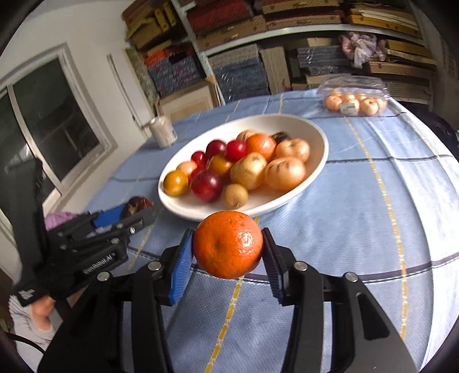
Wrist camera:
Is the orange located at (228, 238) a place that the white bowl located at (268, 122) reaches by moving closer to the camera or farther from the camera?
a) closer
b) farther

a

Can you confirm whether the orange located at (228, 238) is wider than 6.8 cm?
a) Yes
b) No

b

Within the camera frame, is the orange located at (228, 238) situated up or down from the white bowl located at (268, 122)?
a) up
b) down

b

